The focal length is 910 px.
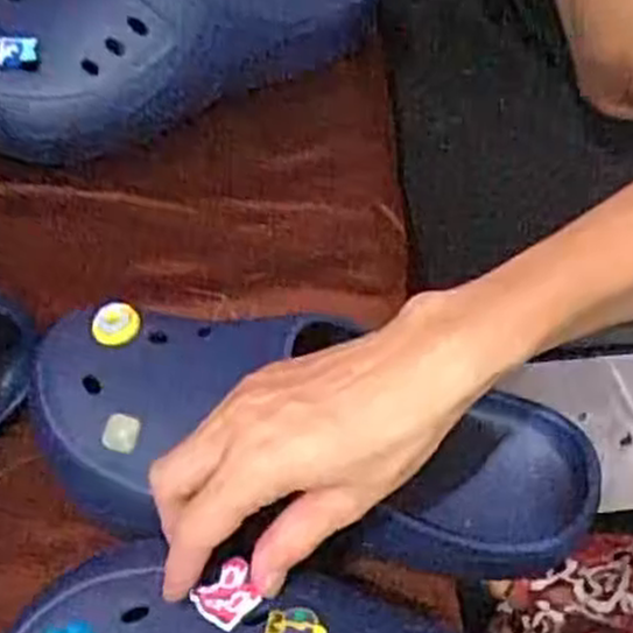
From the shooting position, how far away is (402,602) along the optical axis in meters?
0.451

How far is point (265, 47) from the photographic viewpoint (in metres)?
0.629

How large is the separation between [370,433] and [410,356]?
34 mm

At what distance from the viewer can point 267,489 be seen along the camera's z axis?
1.114 feet

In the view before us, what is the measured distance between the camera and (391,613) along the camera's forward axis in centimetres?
39.1

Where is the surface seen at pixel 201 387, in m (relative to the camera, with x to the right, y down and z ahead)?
(-0.056, 0.036, 0.447)

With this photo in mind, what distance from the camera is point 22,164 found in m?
0.616

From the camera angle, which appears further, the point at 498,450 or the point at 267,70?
the point at 267,70

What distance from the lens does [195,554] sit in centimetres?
35.6

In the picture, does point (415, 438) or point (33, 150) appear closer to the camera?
point (415, 438)

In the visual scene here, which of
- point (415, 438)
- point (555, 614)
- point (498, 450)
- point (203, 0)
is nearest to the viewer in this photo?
point (415, 438)

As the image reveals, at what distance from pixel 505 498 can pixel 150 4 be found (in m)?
0.373

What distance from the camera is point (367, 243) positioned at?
58.3 centimetres

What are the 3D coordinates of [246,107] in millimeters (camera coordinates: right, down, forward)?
(-45, -134, 618)

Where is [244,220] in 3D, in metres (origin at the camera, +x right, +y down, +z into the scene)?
(-0.046, -0.059, 0.597)

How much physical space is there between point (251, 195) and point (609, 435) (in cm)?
76.5

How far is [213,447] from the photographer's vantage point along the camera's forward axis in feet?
1.161

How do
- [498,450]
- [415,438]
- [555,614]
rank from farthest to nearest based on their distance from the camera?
[555,614]
[498,450]
[415,438]

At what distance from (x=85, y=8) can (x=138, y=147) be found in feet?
0.283

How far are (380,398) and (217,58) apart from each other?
346 millimetres

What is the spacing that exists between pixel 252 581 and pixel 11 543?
0.176 m

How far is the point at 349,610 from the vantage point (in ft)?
1.243
